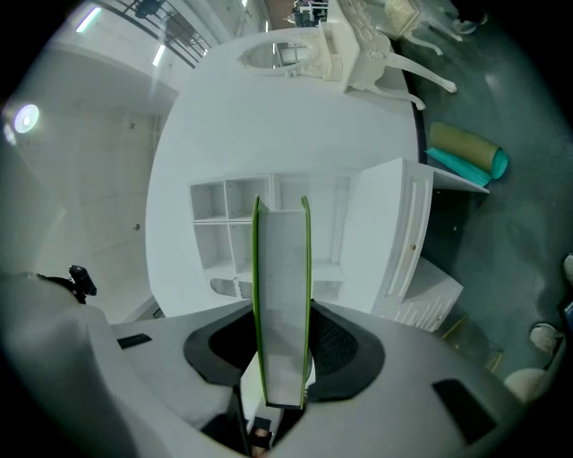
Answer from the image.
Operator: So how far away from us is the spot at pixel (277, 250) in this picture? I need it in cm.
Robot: 9.0
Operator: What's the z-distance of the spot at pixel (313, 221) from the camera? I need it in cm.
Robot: 104.1
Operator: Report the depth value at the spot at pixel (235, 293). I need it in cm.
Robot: 103.2
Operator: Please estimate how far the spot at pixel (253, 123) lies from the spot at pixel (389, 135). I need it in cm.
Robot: 105.7
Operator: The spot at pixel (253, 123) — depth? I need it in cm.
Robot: 86.6
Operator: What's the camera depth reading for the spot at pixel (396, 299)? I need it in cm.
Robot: 48.9
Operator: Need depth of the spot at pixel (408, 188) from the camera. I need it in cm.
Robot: 36.3
